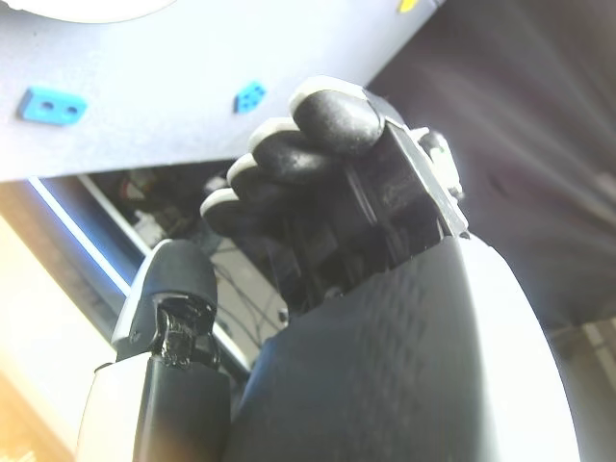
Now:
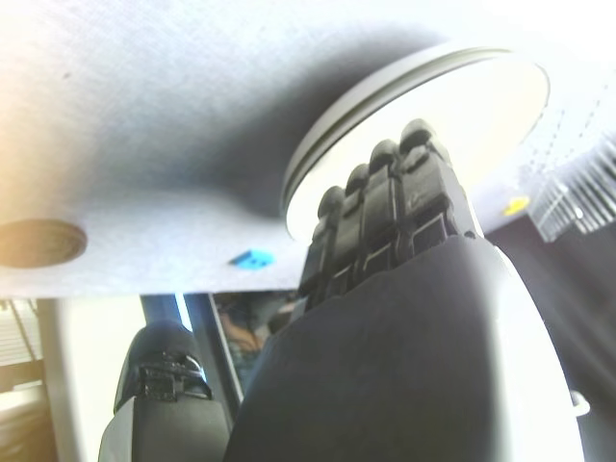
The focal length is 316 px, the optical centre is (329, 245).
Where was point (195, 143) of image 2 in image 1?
out of view
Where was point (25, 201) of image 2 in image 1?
out of view
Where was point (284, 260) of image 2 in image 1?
[141, 124]
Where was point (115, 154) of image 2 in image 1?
out of view
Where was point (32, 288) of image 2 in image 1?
out of view
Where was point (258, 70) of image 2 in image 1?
out of view
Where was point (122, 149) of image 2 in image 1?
out of view
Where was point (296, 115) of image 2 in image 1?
out of view
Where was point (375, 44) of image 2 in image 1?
out of view
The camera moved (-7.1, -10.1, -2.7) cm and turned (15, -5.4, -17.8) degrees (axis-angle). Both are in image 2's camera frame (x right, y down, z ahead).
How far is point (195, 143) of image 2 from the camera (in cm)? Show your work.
Match in image 1: out of view, so can't triangulate
Depth by eye ~ 16.4 cm
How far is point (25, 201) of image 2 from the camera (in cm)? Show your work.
Match in image 1: out of view, so can't triangulate
Depth by eye ~ 14.8 cm
